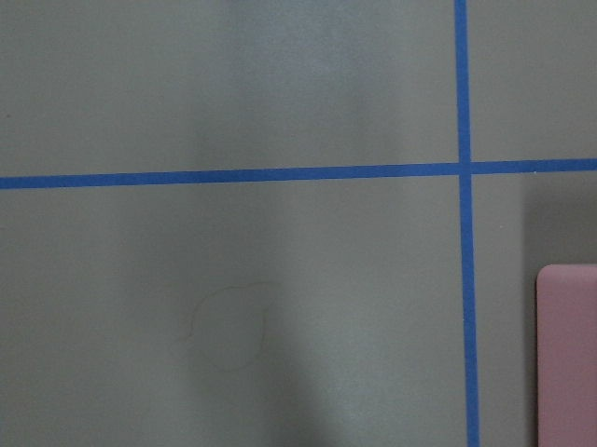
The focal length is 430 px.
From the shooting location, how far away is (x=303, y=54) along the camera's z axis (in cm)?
35.5

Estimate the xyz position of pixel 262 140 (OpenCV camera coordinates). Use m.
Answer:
(-0.031, -0.068, 0.356)

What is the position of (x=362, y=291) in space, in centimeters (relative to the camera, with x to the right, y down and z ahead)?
(5.1, 5.7, 35.4)

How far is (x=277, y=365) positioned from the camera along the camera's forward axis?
0.356 meters

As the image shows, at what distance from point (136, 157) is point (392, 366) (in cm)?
27.2

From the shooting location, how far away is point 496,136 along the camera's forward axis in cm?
35.1

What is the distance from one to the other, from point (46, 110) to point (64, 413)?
0.835 ft

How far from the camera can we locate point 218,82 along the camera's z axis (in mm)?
356

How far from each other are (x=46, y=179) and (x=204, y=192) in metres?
0.134

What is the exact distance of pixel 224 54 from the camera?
0.356 meters

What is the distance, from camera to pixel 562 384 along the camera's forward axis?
12.01 inches

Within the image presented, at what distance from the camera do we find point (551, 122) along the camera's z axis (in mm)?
349

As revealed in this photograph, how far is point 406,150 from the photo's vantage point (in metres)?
0.352

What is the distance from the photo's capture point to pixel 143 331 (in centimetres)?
35.8

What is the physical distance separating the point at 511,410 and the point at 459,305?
0.095 metres

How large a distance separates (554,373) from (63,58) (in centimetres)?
46.1

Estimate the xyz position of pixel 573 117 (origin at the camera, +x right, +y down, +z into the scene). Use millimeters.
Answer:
(222, -85, 349)

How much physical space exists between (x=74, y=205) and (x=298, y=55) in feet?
0.736
